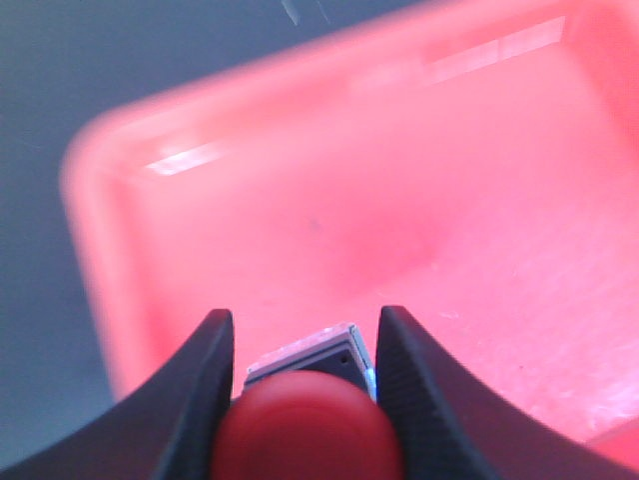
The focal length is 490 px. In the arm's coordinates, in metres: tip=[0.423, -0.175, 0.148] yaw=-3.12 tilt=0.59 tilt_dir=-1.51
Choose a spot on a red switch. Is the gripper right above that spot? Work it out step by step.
Red switch: pixel (311, 433)
Going straight down, the gripper lands at: (310, 339)
Error right in the image: about 0.000 m
Error up in the image: about -0.013 m
Image right, in the arm's axes = (cos(yaw), sin(yaw)) = (cos(-3.12), sin(-3.12)) = (-1.000, -0.022)
Image up, in the arm's axes = (-sin(yaw), cos(yaw)) = (0.022, -1.000)
Move = error right * image right + error up * image up = 0.000 * (-1.000, -0.022) + (-0.013) * (0.022, -1.000) = (0.000, 0.013) m
New position = tip + move = (0.423, -0.175) + (0.000, 0.013) = (0.423, -0.162) m
Length of the move = sqrt(0.000^2 + 0.013^2) = 0.013 m
Lined up (within 0.02 m)? 0.013 < 0.02, so yes
